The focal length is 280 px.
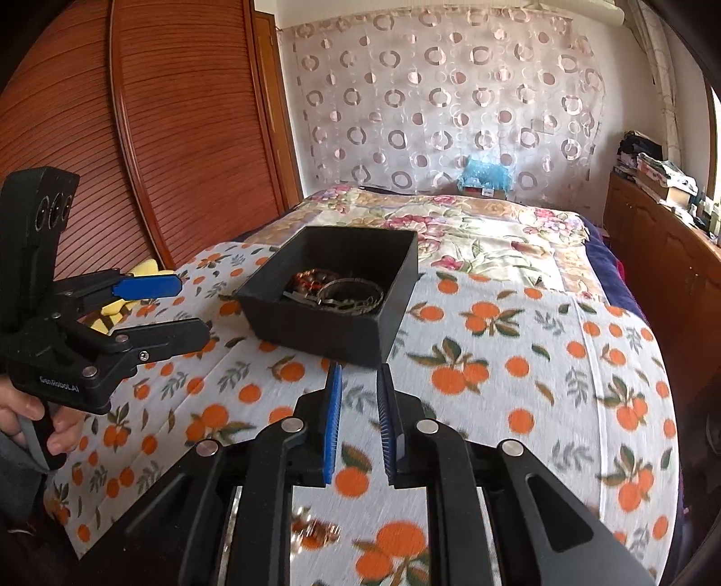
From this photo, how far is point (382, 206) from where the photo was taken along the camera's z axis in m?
1.270

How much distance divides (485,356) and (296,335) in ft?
0.503

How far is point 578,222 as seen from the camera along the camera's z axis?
937 millimetres

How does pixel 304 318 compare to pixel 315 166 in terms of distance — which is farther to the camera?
pixel 315 166

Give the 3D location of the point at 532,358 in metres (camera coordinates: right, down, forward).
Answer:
(0.142, 0.044, 0.193)

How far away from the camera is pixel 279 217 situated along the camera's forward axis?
4.021 feet

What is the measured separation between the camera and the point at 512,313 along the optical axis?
0.235 meters

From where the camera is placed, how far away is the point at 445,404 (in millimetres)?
179

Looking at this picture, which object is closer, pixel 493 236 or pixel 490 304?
pixel 490 304

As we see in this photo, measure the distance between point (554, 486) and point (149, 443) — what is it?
27.1 cm

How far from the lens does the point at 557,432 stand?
14.1cm

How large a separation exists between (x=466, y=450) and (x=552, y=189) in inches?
81.91

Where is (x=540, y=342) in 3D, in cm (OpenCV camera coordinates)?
(15.8, 3.4, 20.3)

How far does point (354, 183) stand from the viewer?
6.863ft

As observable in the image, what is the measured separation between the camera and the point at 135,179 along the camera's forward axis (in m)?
0.602

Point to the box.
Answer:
[334,293]

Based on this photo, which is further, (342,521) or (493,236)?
(493,236)
